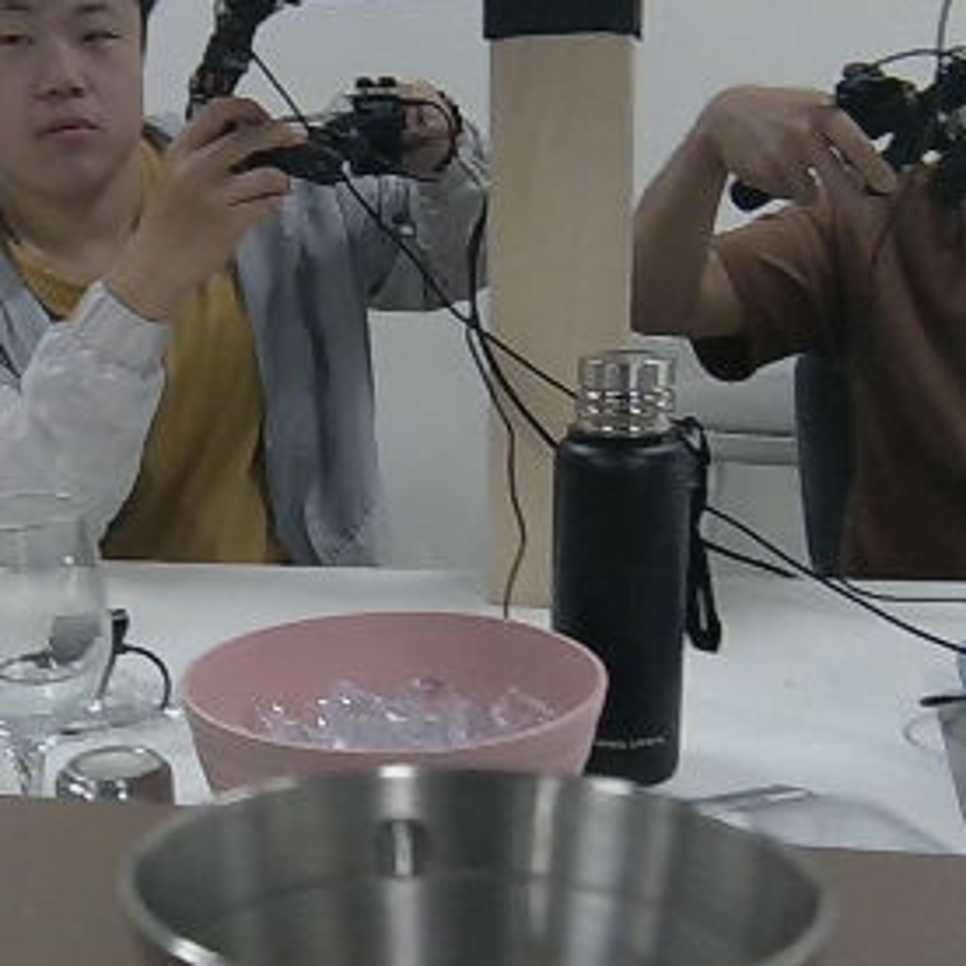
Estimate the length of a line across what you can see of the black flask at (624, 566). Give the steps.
Physical size ≈ 6.9 cm
Edge pixels: (554, 566), (687, 566)
Apparent size = 687 − 554 = 133 px
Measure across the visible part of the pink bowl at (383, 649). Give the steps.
Physical size ≈ 19.3 cm
Edge pixels: (183, 706), (603, 685)
Apparent size = √((603 − 183)² + (706 − 685)²) = 421 px
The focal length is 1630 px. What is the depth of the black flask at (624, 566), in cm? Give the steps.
Distance from the camera = focal length × physical size / apparent size = 1630 × 6.9 / 133 = 84.6 cm
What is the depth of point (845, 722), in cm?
92.5
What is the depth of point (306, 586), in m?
1.205
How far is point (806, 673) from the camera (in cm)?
100.8
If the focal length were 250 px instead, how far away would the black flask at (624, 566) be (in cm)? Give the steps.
Distance from the camera = focal length × physical size / apparent size = 250 × 6.9 / 133 = 13.0 cm
